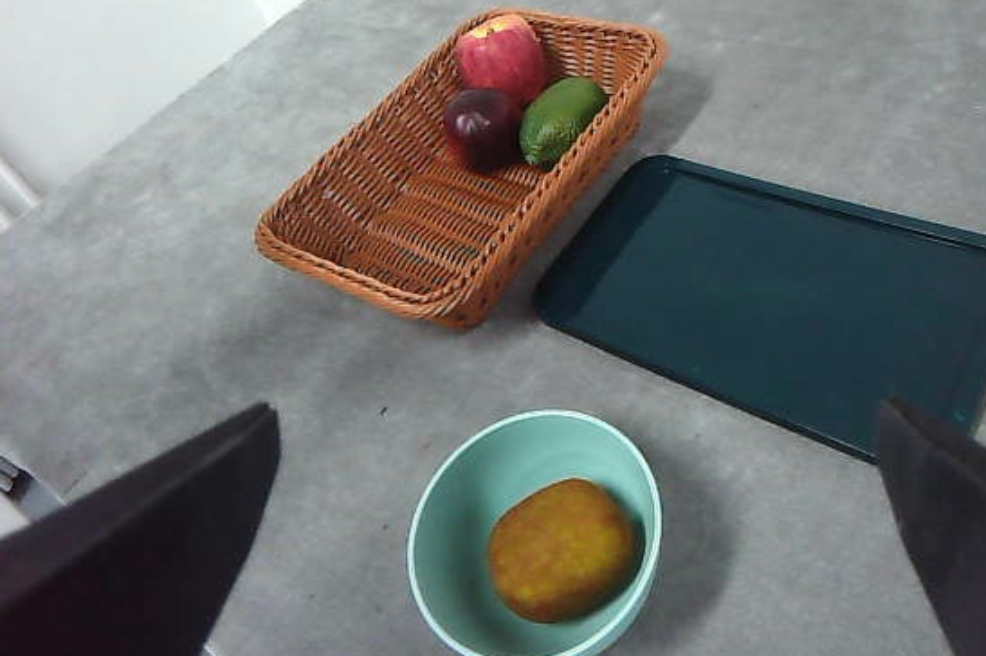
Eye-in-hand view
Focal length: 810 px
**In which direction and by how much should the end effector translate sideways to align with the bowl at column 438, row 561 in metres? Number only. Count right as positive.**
-0.07

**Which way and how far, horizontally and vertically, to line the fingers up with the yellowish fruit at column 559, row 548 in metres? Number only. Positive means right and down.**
[-0.01, 0.20]

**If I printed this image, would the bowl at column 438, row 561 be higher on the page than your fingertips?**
No.

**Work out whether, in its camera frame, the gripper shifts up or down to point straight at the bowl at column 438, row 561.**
down

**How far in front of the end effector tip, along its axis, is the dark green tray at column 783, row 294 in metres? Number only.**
0.34

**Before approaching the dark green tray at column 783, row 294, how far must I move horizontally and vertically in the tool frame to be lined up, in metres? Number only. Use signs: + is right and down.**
[0.13, 0.14]

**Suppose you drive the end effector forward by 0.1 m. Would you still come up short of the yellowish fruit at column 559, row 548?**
Yes.

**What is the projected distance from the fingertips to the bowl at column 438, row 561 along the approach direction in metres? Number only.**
0.21

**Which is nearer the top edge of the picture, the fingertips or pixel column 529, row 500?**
The fingertips.

